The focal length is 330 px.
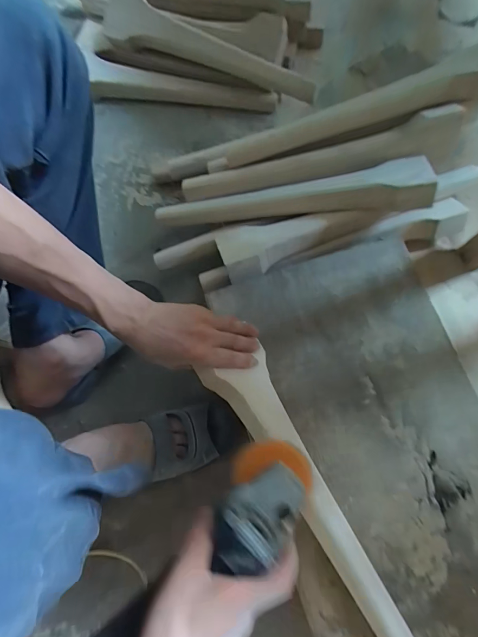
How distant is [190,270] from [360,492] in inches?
17.86

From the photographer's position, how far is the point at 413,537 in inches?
15.79

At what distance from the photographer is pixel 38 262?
0.324 meters

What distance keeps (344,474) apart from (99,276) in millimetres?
394

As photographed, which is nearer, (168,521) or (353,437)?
(353,437)

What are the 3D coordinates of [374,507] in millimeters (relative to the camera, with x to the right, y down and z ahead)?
(184, 259, 415)

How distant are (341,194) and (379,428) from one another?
1.192 feet

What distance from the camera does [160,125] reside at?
0.827 meters

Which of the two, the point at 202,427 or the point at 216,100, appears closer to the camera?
the point at 202,427

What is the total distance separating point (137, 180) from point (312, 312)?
490mm

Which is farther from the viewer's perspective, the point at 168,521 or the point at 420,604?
the point at 168,521

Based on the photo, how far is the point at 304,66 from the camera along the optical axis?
823mm

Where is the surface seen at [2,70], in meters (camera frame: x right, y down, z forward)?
(-0.207, -0.217, 0.329)

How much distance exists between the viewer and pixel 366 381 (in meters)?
0.461

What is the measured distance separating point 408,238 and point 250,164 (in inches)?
11.95

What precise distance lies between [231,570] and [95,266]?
320 millimetres

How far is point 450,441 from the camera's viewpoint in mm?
432

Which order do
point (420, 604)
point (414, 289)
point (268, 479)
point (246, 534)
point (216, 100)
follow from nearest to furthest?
point (246, 534), point (268, 479), point (420, 604), point (414, 289), point (216, 100)

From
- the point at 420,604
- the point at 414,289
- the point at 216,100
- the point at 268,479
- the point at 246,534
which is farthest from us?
the point at 216,100

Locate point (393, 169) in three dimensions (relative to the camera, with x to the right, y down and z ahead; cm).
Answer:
(25.1, -23.5, 53.8)

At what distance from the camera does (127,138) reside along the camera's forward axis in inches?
30.17

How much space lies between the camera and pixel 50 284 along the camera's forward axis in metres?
0.336

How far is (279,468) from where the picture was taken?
33.0cm
